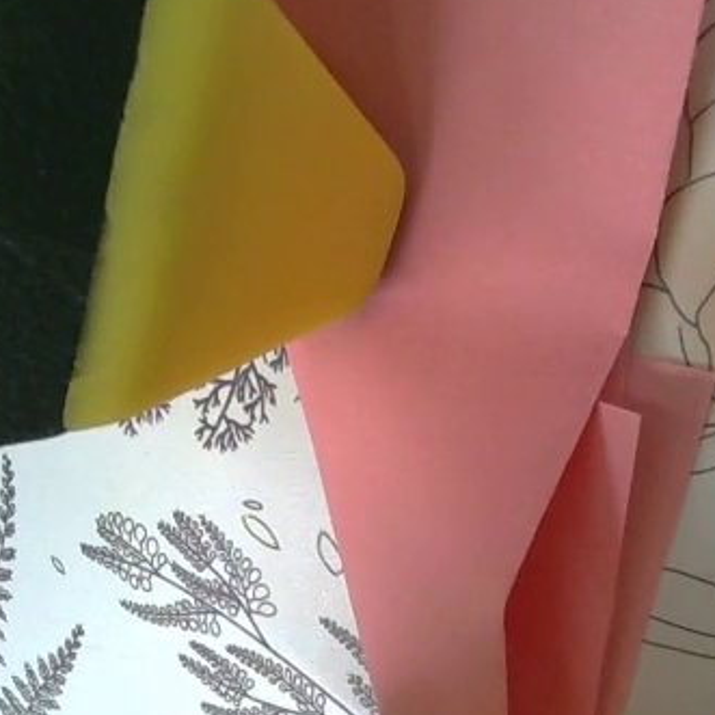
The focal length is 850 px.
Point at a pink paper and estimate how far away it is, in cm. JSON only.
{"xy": [558, 618], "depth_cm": 8.7}
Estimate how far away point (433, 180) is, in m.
0.08
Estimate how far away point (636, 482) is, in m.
0.08
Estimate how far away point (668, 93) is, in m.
0.07
